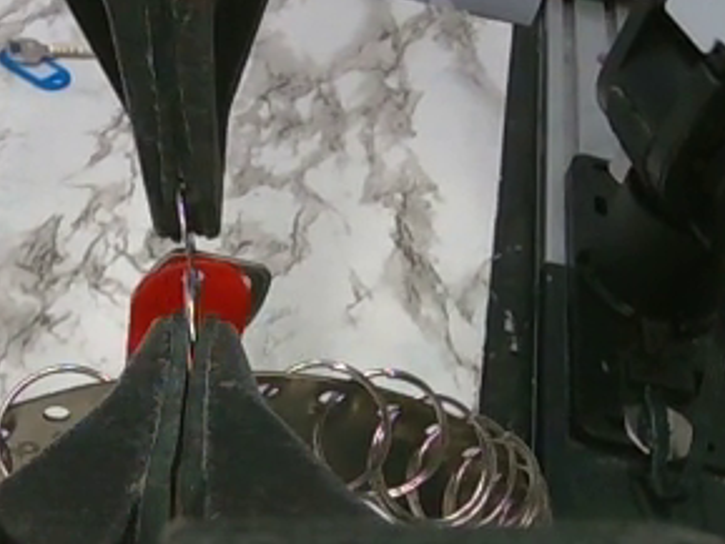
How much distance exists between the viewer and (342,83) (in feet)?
1.922

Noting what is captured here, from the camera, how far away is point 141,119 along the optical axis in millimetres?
164

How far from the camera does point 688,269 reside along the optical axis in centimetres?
45.0

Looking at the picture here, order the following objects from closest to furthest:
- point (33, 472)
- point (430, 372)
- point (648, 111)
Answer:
1. point (33, 472)
2. point (648, 111)
3. point (430, 372)

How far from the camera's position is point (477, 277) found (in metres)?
0.490

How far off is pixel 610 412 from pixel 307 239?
15.9 cm

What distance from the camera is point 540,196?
0.548m

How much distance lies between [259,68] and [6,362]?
0.860 ft

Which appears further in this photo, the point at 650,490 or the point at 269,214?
the point at 269,214

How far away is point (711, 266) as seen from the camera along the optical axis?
17.65 inches

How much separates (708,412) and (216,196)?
33.6 cm

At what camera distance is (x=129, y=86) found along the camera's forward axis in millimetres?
162

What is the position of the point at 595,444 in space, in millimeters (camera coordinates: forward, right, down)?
(429, 96, 72)

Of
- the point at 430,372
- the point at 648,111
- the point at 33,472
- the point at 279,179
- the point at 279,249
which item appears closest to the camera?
the point at 33,472

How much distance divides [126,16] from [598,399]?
328 millimetres

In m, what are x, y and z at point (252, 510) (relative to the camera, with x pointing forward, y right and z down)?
(0.080, -0.009, 0.019)

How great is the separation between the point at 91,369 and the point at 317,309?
107 millimetres

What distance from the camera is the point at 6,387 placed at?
38.1cm

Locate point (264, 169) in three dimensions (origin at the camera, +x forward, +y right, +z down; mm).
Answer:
(514, -52, -54)

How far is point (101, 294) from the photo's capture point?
1.400 ft

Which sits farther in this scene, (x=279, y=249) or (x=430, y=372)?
(x=279, y=249)

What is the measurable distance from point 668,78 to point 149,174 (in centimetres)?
28.5

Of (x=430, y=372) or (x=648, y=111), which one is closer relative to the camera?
(x=648, y=111)
